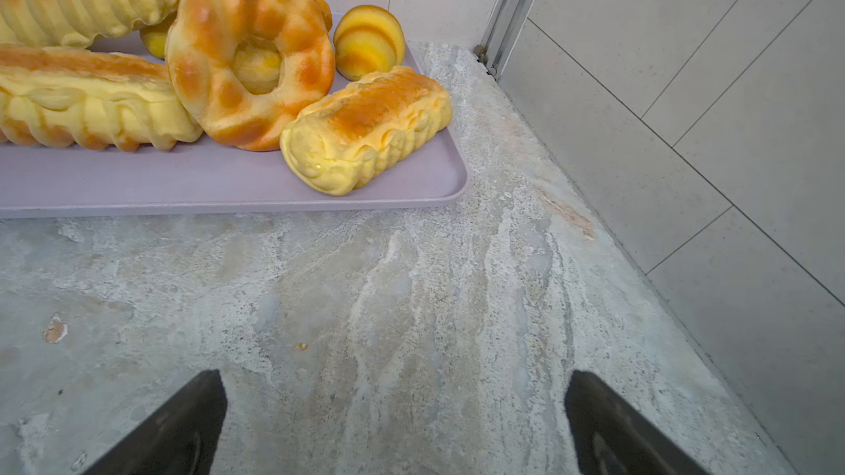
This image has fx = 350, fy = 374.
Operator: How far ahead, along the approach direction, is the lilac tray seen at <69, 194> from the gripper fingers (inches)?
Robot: Around 4.6 inches
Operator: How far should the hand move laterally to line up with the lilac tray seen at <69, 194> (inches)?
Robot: Left 7.0 inches
